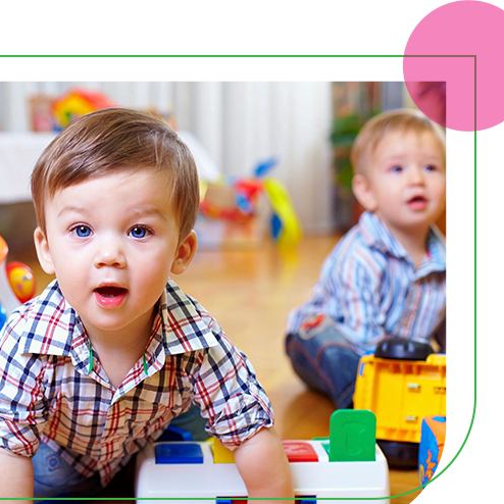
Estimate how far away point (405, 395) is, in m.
0.753
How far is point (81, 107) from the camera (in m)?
2.096
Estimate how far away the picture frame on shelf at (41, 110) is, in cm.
237.9
